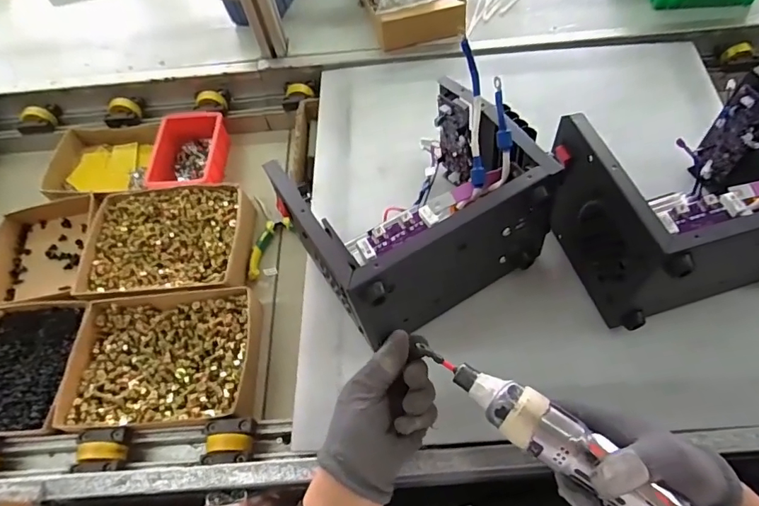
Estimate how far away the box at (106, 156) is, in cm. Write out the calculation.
Edges: (43, 193), (157, 124)
Physical size ≈ 21.6 cm
Apparent size = √((157 − 43)² + (193 − 124)²) = 133 px
Focal length ≈ 470 px
Distance from the camera = focal length × physical size ÷ apparent size = 470 × 21.6 ÷ 133 = 76.3 cm
